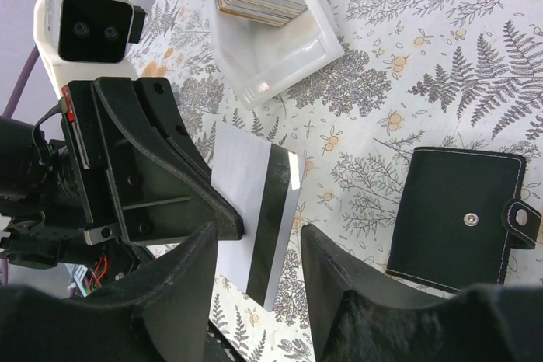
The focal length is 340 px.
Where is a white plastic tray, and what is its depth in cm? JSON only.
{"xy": [267, 56], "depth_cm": 42.7}
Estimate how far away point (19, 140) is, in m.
0.256
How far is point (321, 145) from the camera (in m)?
0.343
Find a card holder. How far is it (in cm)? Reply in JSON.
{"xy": [466, 221], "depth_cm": 23.5}
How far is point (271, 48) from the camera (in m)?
0.426
